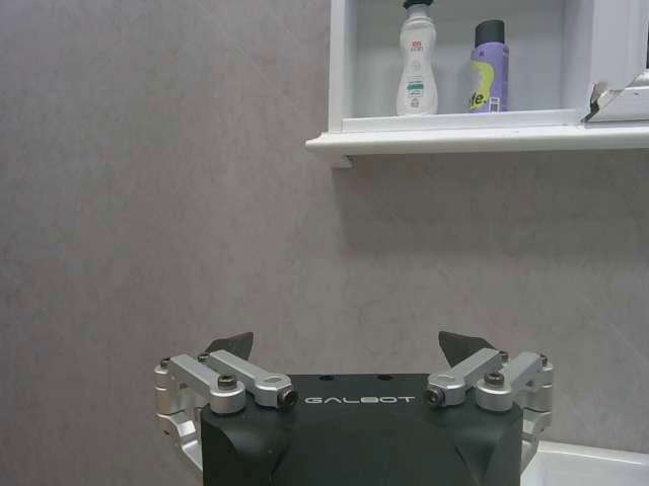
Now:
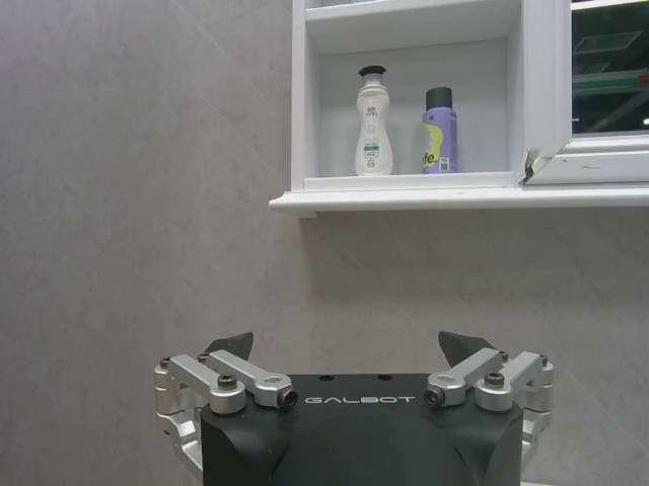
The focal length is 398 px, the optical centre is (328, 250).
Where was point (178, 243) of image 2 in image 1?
[204, 194]
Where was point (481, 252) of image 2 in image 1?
[527, 204]
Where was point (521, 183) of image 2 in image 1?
[584, 121]
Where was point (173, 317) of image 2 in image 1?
[199, 271]
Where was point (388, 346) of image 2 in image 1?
[424, 303]
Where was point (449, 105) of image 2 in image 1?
[501, 40]
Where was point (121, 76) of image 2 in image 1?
[144, 18]
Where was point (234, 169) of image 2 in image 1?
[263, 116]
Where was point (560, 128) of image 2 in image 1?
[632, 57]
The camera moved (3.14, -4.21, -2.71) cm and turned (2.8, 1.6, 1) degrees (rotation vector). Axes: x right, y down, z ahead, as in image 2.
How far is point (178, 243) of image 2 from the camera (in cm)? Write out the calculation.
Match in image 1: (204, 194)
Lens distortion: small
With the camera's turn undone = (204, 194) rotated by (-2.8, -1.6, -1) degrees = (192, 216)
Shift in y = 216 − 243 = -27 px
Pixels from centre = 216 − 250 = -34 px
Depth = (focal length × move down − pixels from centre × move ahead) / shift = (398 × (-4.21) − (-34) × (-2.71)) / (-27) = (-1675.58 − 92.14) / (-27) = -1767.72 / (-27) = 65.5 cm
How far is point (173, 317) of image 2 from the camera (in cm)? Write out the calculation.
Match in image 1: (199, 271)
Lens distortion: small
With the camera's turn undone = (199, 271) rotated by (-2.8, -1.6, -1) degrees = (187, 293)
Shift in y = 293 − 317 = -24 px
Pixels from centre = 293 − 250 = 43 px
Depth = (focal length × move down − pixels from centre × move ahead) / shift = (398 × (-4.21) − 43 × (-2.71)) / (-24) = (-1675.58 − (-116.53)) / (-24) = -1559.05 / (-24) = 65.0 cm
